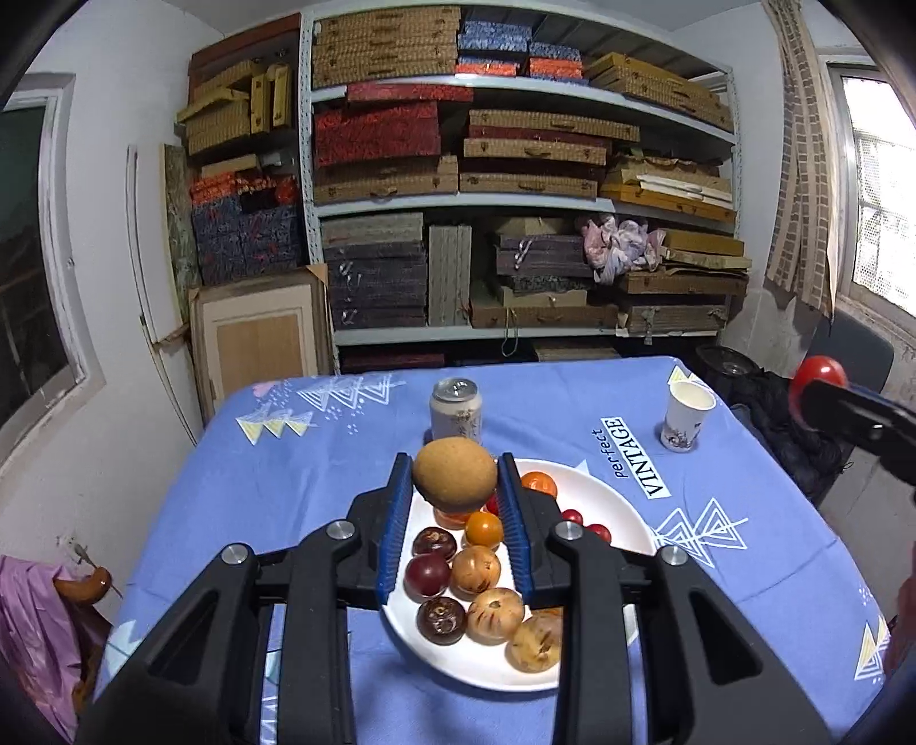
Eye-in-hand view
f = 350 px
Q: Would shifting the paper cup a little to the right in the picture bring it closer to the round tan fruit at x=455, y=473 there?
A: No
Q: Moving at the same steady speed straight from the camera, which could the gripper reach first, the round tan fruit at x=455, y=473 or the paper cup?
A: The round tan fruit
Q: If someone subtracted the length of the paper cup from the length of the round tan fruit at x=455, y=473 and got a positive number, did they make an error?
A: Yes
Q: Is it wrong to say the round tan fruit at x=455, y=473 isn't to the right of the paper cup?
A: No
Q: For a close-range photo scan at the same distance, which of the paper cup or the round tan fruit at x=455, y=473 would take fewer shots to cover completely?
A: The round tan fruit
Q: Would turning the camera right reduce the error in centring the white plate at x=607, y=505?
A: Yes
